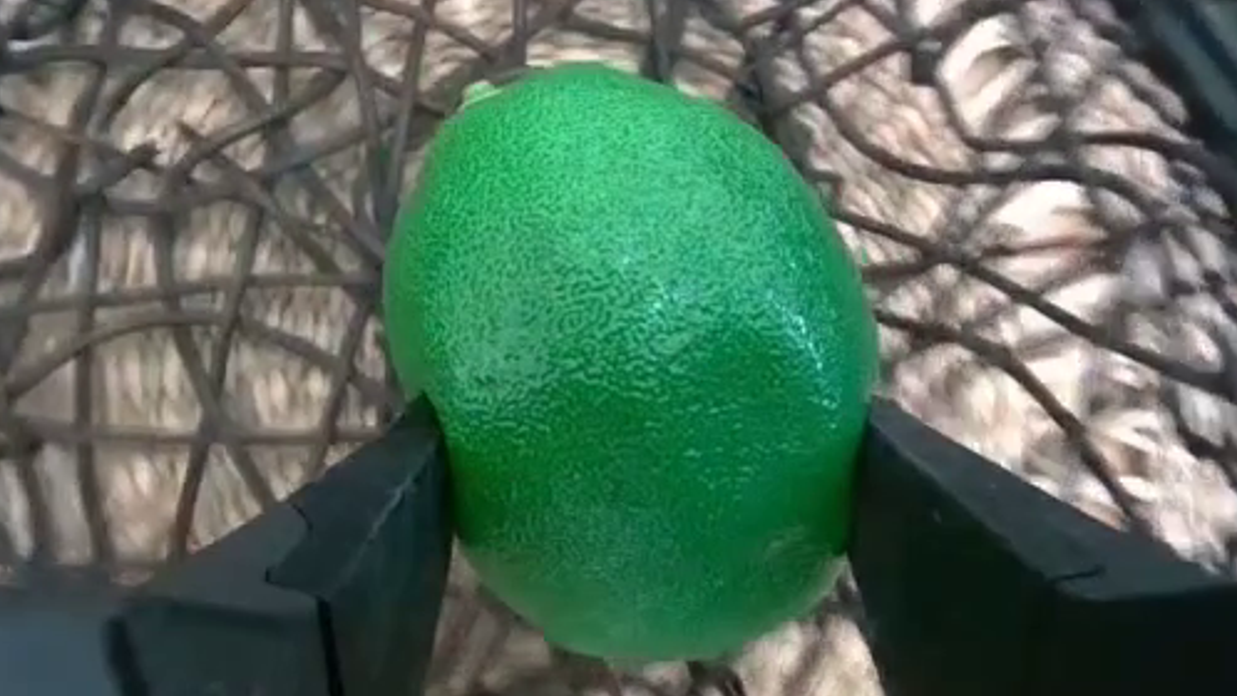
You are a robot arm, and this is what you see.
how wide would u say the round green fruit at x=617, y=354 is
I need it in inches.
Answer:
roughly 2.2 in
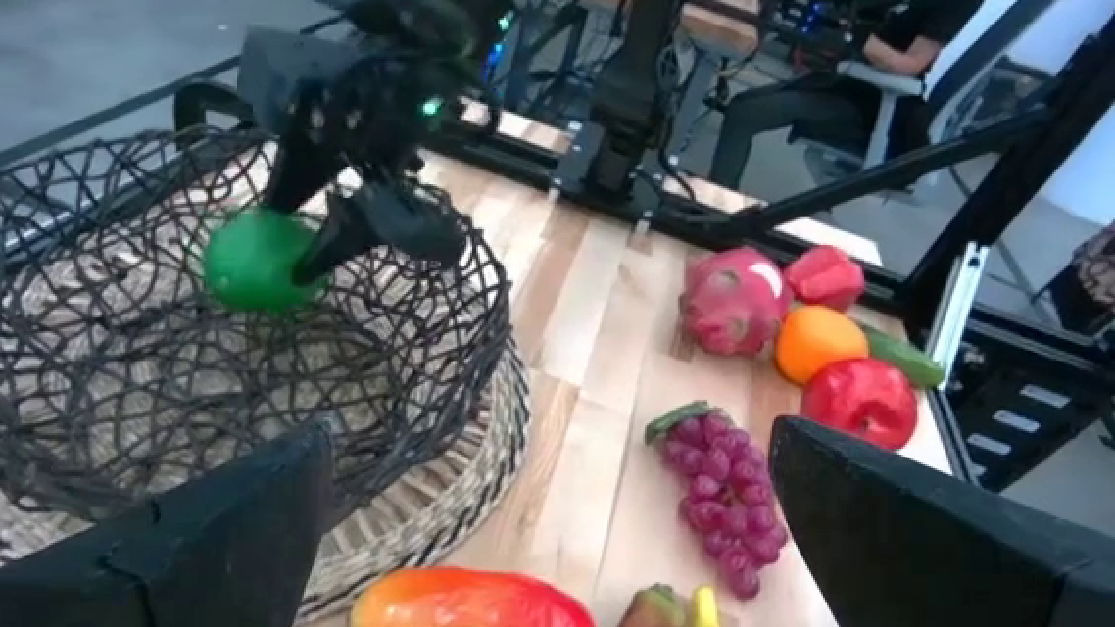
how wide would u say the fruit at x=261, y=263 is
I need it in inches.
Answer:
roughly 2.2 in
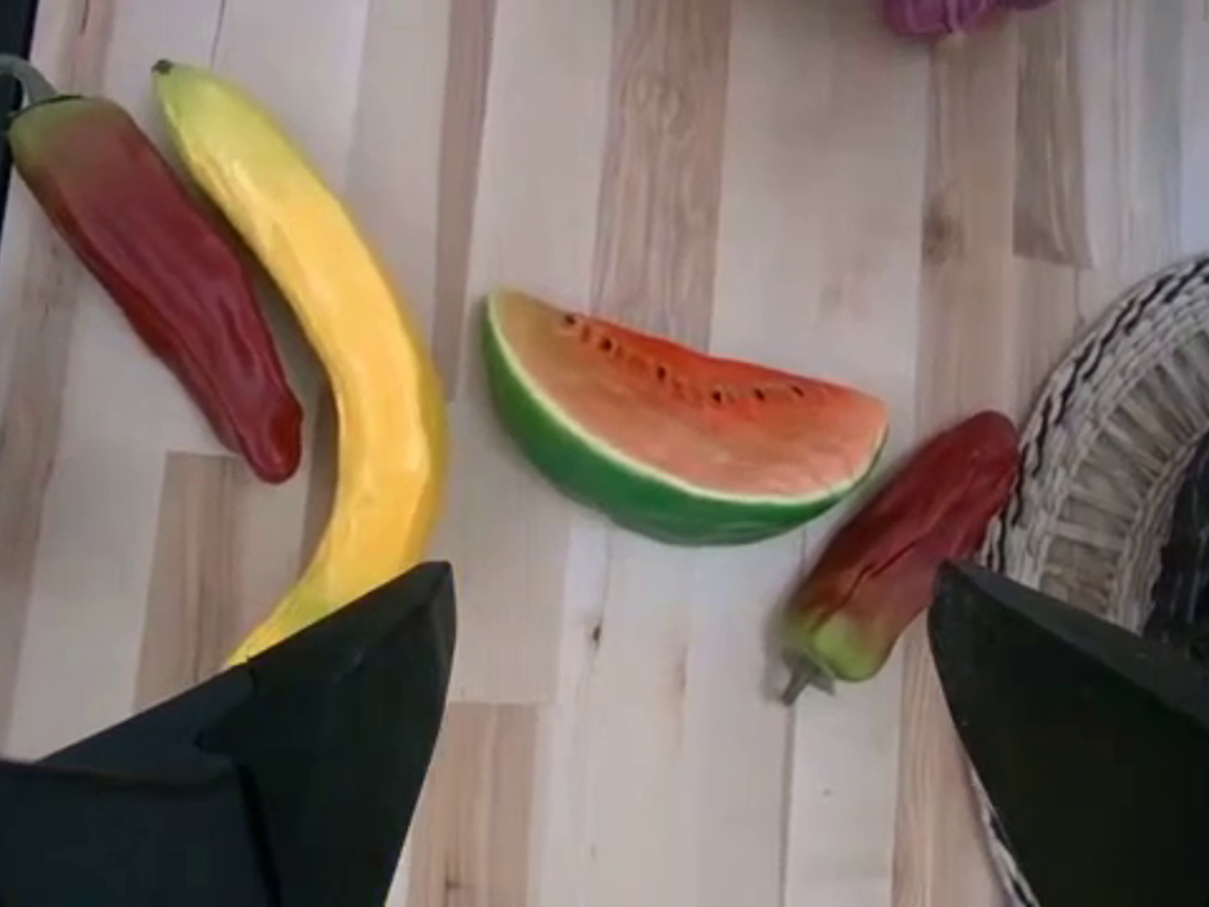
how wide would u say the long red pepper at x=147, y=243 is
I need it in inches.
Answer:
roughly 1.5 in
